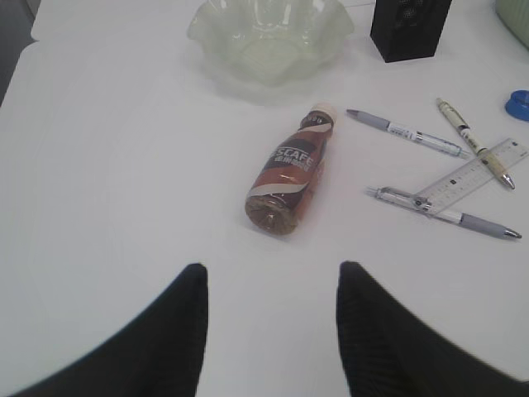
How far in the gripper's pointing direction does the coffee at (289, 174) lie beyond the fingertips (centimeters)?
26.1
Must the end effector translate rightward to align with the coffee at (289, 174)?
Yes.
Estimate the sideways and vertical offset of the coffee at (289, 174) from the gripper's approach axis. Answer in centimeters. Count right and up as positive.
(1.9, -5.6)
